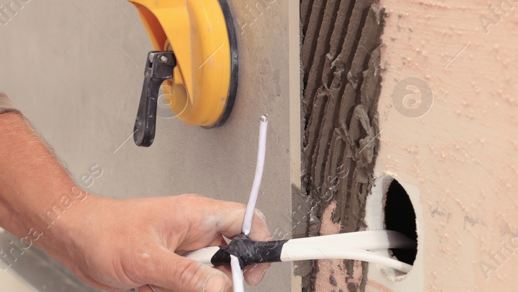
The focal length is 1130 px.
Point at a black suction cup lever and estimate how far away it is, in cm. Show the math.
Pixel: (152, 94)
Endpoints: (139, 145), (162, 50)
Span in the image = sqrt((162 - 139)^2 + (145 - 50)^2) = 98 px
Actual span: about 8.1 cm
Depth = focal length * actual span / span in the image = 1130 * 8.1 / 98 = 93.4 cm
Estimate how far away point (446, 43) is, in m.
0.779
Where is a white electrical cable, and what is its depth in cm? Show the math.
Pixel: (337, 255)
Endpoints: (280, 251), (411, 265)
Span in the image = sqrt((411 - 280)^2 + (265 - 251)^2) = 132 px
Actual span: about 9.0 cm
Depth = focal length * actual span / span in the image = 1130 * 9.0 / 132 = 77.0 cm
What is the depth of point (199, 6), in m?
0.935
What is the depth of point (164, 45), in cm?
96.0
